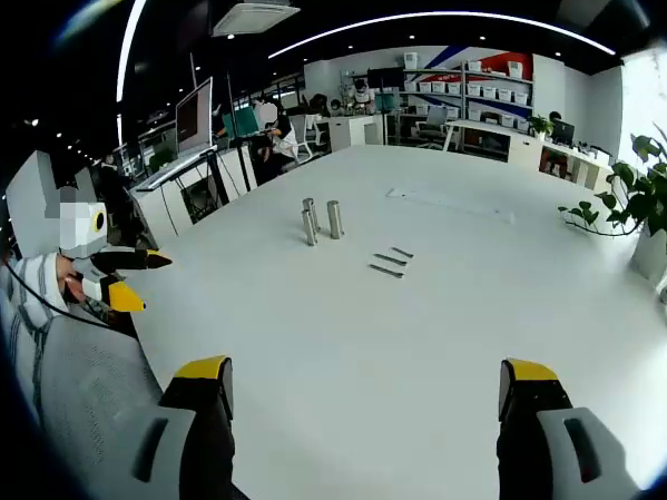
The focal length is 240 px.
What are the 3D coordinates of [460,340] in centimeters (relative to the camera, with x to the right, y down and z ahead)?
(13.6, 9.8, 21.6)

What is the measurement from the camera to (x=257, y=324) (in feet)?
0.919

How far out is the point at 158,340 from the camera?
10.57 inches

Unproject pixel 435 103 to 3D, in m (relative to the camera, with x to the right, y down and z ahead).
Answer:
(2.172, -3.294, 4.126)

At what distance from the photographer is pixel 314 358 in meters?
0.232

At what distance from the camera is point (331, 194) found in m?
0.600

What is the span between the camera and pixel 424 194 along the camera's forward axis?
1.755ft

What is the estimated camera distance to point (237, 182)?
6.653 feet

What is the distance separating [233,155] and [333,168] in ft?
4.992

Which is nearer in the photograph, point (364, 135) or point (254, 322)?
point (254, 322)

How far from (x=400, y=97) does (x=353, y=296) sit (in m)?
5.849

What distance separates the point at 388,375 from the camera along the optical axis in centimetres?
20.1

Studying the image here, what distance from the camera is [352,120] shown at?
319.4 cm

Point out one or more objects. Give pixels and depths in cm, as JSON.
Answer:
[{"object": "metal pins", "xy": [335, 219], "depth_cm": 39.7}]

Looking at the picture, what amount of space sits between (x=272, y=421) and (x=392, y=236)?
13.09 inches

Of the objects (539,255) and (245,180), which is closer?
(539,255)

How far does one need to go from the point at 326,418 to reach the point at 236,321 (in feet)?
0.581

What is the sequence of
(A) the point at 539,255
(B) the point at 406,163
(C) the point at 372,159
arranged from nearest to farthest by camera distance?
1. (A) the point at 539,255
2. (B) the point at 406,163
3. (C) the point at 372,159
